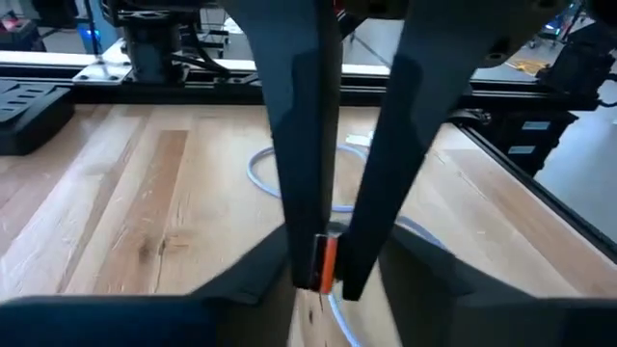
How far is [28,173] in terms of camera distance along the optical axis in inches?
9.60

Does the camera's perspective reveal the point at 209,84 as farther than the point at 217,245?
Yes

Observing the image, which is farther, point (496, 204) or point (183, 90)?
point (183, 90)

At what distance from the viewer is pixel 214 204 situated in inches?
9.31

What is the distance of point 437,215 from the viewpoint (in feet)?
0.822

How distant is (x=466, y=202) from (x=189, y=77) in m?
0.336

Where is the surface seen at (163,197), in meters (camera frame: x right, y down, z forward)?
(-0.113, 0.016, 0.238)

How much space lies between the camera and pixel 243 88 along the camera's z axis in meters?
0.373

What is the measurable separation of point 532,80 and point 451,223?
42.2 cm

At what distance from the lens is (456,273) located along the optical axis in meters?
0.067

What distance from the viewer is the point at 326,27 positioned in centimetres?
6.4

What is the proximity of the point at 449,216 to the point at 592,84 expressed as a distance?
41.5 centimetres

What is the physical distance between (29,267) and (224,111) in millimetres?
233

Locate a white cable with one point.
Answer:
(336, 310)

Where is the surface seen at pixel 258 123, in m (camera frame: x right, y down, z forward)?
(-0.057, -0.058, 0.347)

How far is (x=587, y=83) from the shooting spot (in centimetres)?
46.5

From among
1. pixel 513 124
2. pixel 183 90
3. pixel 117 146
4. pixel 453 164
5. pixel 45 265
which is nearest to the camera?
pixel 45 265

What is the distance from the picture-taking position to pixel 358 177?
0.282m
